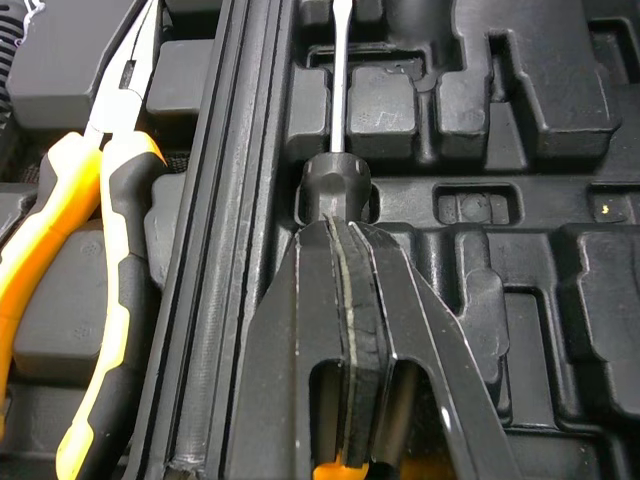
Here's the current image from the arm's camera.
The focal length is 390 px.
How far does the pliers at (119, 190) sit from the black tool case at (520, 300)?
about 11.9 cm

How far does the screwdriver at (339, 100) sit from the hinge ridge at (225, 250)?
about 6.0 cm

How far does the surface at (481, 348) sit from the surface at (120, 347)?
about 9.0 cm

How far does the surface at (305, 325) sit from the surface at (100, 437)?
about 6.8 cm

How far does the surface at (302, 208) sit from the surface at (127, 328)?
about 5.8 cm

